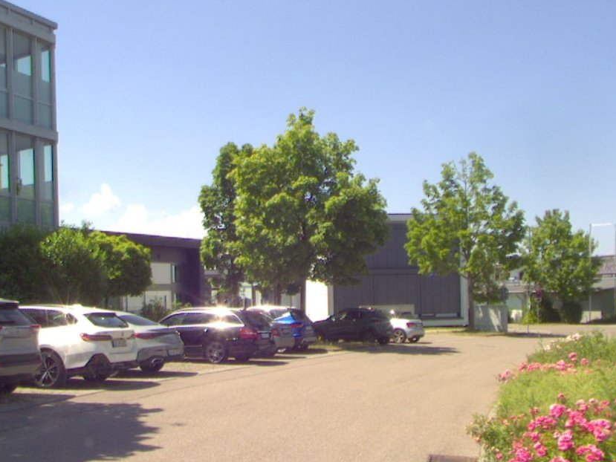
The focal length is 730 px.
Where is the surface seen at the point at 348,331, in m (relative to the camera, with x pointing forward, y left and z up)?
(30.71, -1.67, -4.09)

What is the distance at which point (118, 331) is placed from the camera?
44.1 ft

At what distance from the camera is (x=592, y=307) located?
6277 centimetres

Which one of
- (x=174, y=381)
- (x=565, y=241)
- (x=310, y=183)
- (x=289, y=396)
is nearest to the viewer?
(x=289, y=396)

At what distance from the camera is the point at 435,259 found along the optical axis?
41500 millimetres

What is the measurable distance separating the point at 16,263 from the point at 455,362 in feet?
45.9

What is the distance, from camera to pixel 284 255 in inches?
1135

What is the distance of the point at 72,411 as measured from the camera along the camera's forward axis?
10.6 meters

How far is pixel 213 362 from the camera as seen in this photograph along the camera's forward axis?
63.9ft

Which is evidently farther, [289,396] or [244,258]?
[244,258]

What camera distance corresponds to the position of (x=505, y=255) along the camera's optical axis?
43389 mm

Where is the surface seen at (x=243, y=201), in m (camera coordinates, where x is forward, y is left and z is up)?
(28.63, 2.55, 1.09)

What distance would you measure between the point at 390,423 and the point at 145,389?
5.25 metres

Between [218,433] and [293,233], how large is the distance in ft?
59.8

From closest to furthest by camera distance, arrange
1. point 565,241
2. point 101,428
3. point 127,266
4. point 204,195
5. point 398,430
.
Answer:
point 101,428, point 398,430, point 127,266, point 204,195, point 565,241

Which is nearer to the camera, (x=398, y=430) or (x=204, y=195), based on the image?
(x=398, y=430)

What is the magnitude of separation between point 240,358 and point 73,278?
632 centimetres

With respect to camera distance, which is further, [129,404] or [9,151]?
[9,151]

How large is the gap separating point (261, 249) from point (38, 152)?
9.12 meters

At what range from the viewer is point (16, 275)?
21358mm

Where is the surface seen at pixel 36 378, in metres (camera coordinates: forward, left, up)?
(11.45, 4.45, -2.31)

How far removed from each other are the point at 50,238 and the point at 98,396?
11582 mm

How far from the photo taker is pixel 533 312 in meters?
65.2
